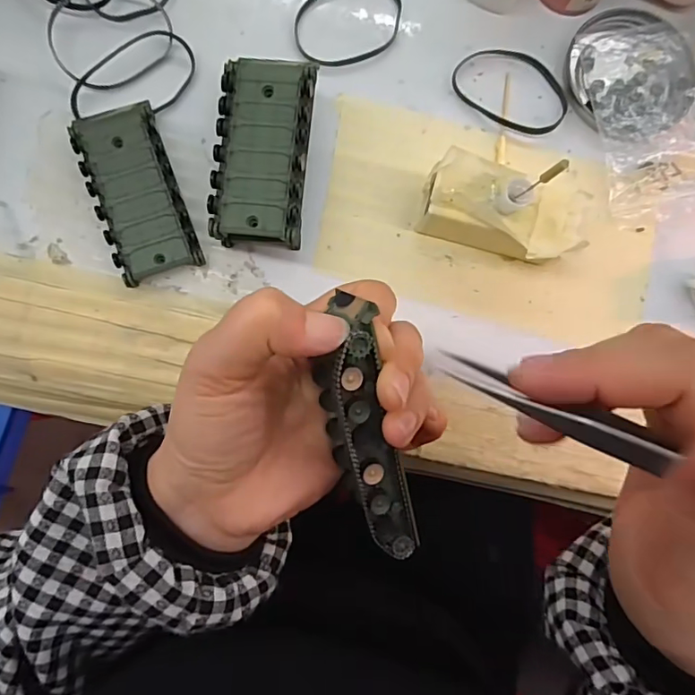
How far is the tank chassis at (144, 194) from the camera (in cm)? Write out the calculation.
Endpoints: (105, 112), (163, 273)
Real span ≈ 9.2 cm
Span in pixels = √((163 - 105)² + (273 - 112)²) = 171 px
Focal length ≈ 510 px
Distance from the camera = focal length × real span / span in pixels = 510 × 9.2 / 171 = 27.4 cm
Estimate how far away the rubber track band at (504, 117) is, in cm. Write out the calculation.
Endpoints: (460, 60), (564, 118)
Real span ≈ 7.0 cm
Span in pixels = √((564 - 460)² + (118 - 60)²) = 119 px
Distance from the camera = focal length × real span / span in pixels = 510 × 7.0 / 119 = 30.0 cm
